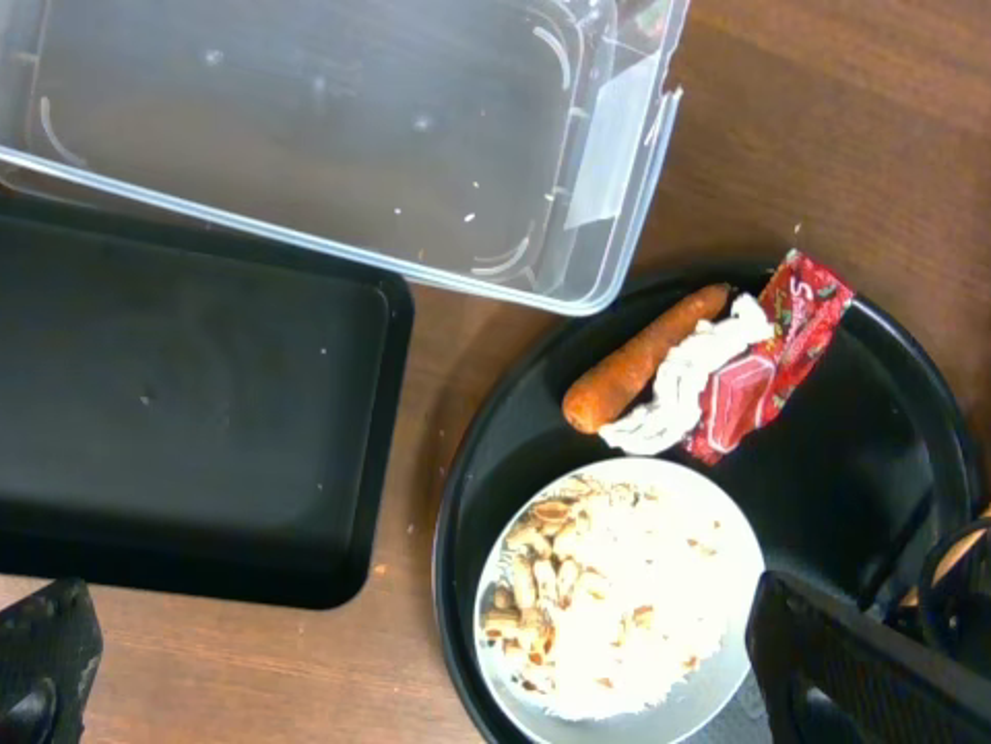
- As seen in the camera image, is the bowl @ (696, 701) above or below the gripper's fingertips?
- Below.
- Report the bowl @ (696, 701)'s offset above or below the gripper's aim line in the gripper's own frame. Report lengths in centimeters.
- Down 30.1 cm.
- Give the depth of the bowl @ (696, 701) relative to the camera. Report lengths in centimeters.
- 42.3 cm.
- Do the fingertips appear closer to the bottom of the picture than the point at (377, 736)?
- No.
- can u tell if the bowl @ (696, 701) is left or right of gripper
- Right.
